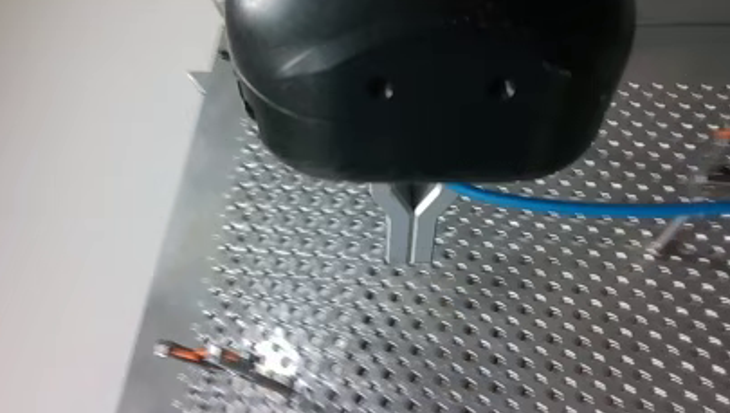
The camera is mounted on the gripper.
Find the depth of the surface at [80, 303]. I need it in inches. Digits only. 19.1
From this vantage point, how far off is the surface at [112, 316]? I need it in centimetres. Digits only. 47.4
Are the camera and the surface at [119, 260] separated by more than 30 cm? yes
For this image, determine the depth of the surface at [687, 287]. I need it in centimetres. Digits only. 41.0
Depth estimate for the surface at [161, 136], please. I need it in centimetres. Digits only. 54.9
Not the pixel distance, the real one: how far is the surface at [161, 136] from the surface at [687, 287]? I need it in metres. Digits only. 0.483
